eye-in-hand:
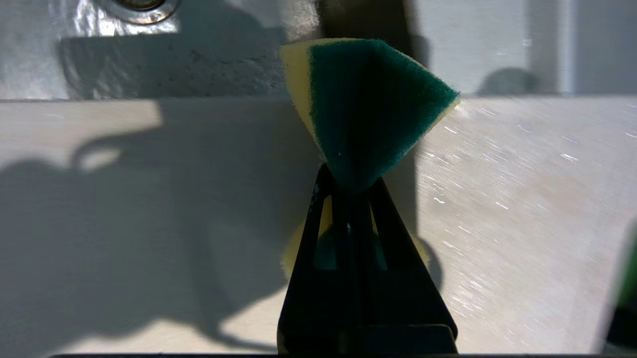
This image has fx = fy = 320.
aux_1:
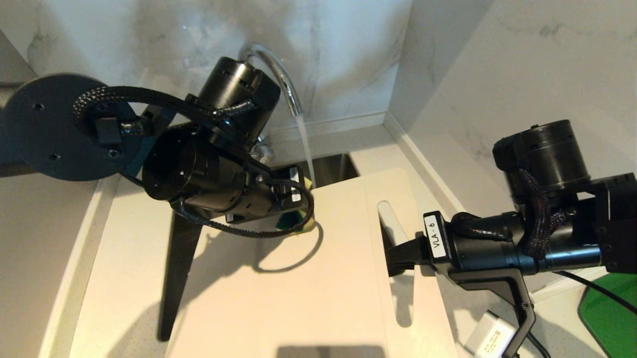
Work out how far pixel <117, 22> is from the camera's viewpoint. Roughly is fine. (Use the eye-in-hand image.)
443 mm.
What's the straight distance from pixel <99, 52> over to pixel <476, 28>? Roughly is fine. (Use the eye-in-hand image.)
495 mm.
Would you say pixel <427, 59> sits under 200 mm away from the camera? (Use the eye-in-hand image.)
No.
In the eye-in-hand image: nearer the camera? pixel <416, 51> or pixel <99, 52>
Pixel <416, 51>.
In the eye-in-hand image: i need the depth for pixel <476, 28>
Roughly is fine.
383 mm.
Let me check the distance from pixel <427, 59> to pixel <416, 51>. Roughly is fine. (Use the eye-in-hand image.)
18 mm.
